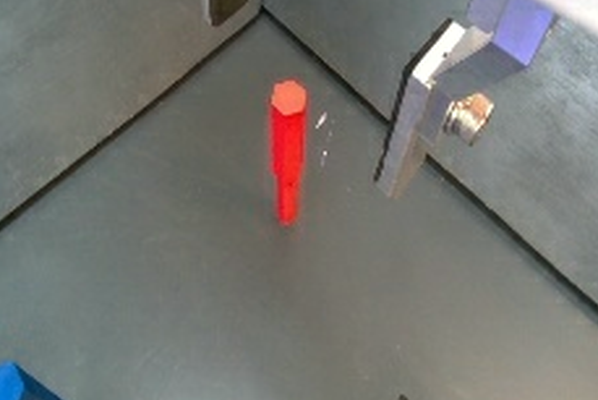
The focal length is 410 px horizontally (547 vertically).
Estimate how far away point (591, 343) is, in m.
0.282
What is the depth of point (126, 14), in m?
0.359
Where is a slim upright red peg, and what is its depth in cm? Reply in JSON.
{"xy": [288, 147], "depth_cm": 26.0}
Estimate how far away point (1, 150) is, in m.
0.313
